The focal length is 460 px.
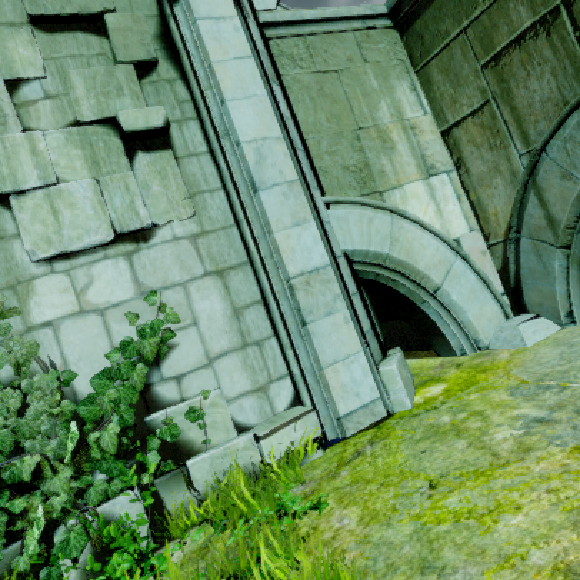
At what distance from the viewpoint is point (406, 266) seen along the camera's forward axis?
552cm

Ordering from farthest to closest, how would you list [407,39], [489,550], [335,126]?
[407,39] → [335,126] → [489,550]

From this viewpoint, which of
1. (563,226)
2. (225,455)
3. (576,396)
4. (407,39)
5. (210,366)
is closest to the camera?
(576,396)

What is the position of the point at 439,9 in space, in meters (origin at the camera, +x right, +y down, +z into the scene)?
(1.91, -3.59, 5.49)

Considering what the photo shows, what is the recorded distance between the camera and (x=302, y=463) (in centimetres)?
427

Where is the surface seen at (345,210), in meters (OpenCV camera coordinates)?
(0.65, -0.95, 5.28)

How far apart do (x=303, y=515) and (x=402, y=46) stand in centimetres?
599

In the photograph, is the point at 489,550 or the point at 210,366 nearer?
the point at 489,550

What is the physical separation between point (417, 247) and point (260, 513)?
350cm

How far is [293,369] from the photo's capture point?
4423mm

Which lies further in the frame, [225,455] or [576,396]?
[225,455]

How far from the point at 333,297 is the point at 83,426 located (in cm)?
241

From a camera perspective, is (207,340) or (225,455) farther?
(207,340)

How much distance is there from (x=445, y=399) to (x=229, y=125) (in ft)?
11.2

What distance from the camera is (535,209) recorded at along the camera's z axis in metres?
5.20

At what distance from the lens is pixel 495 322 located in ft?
19.2

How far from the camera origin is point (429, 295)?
18.7 ft

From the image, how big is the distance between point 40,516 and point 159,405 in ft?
3.66

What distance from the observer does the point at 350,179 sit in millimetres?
5551

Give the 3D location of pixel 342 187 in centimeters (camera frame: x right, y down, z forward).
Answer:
(64, -127, 549)

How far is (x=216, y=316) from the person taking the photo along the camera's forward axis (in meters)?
4.44

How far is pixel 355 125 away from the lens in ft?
18.7

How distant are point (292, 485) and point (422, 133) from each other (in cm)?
471
